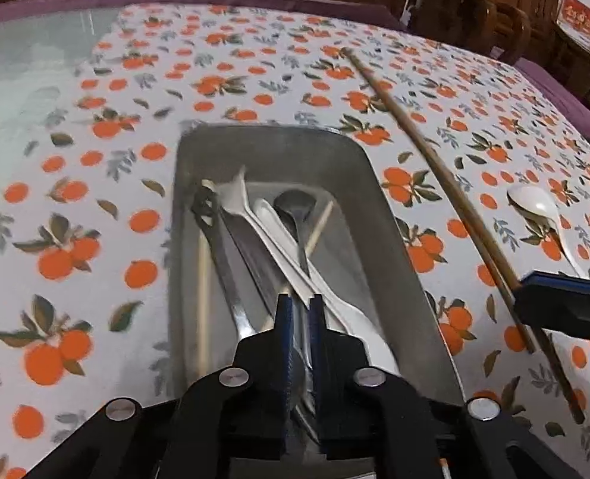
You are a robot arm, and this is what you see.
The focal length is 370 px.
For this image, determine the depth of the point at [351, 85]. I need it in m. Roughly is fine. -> 0.41 metres.
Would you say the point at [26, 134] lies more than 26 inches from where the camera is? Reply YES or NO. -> NO.
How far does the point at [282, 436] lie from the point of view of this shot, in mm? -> 67 millimetres.
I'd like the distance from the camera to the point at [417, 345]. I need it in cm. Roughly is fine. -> 18 centimetres.
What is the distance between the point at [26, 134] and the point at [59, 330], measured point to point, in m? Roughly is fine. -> 0.21 metres.
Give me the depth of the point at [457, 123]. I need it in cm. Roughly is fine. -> 41 centimetres.
